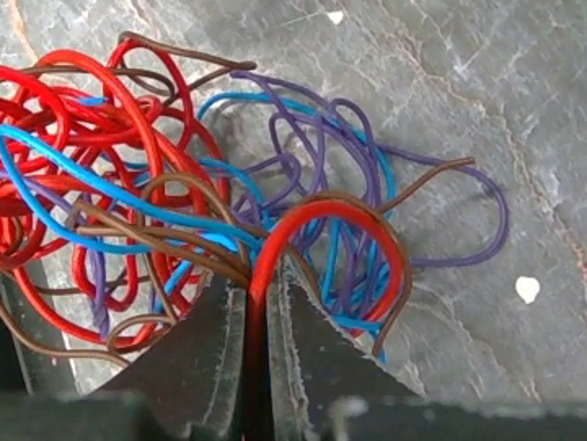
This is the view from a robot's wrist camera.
Camera-to-point column 217, row 369 range (metres)? Number only.

0.086

Which has the larger distance to the camera, point column 154, row 61 or point column 564, row 35?

point column 154, row 61

How far is point column 43, row 183 from me, looking through this camera (metres)? Number only.

0.148

How far is point column 224, row 90 from where the picture was taken (metres)? Number only.

0.226

Depth to point column 550, row 299, please. Report lengths in metres. Number only.

0.202

Distance of point column 582, row 240 from the lens (metres)? Number only.

0.199

Kindly provide the distance between point column 217, row 369 and point column 154, row 61. Report lengths in metres. Number only.

0.164

